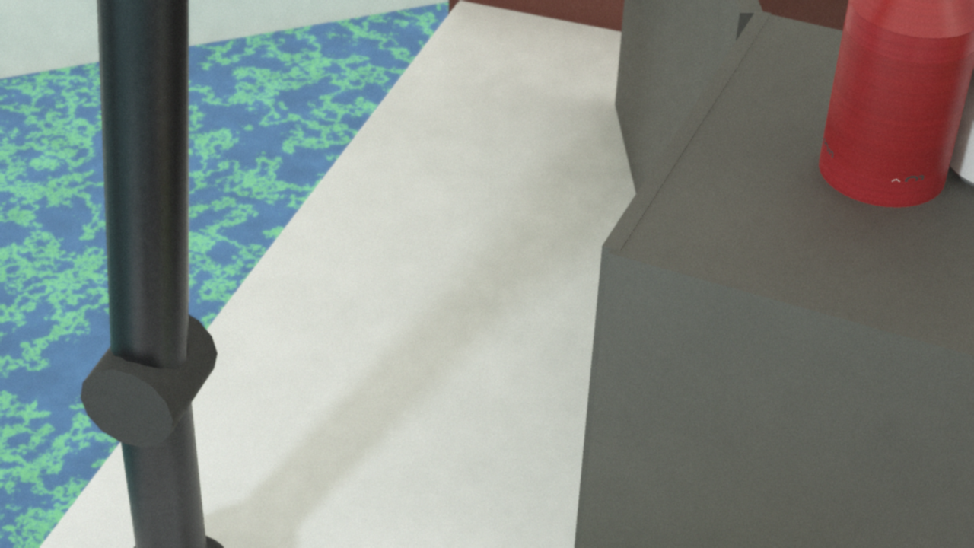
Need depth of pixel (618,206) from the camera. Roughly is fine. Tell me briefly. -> The camera is separated from pixel (618,206) by 4 feet.
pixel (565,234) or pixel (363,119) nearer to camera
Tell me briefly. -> Pixel (565,234) and pixel (363,119) differ in depth, and the closer of them is pixel (565,234).
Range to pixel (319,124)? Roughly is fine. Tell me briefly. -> Seen from the camera, pixel (319,124) lies at a depth of 9 feet.
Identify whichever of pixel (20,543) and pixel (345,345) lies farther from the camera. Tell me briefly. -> Seen from the camera, of pixel (20,543) and pixel (345,345) the further one is pixel (20,543).
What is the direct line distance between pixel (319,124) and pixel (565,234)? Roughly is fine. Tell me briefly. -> The direct distance between pixel (319,124) and pixel (565,234) works out to 5 feet.
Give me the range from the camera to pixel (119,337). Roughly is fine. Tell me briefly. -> Pixel (119,337) lies at roughly 3 feet from the camera.
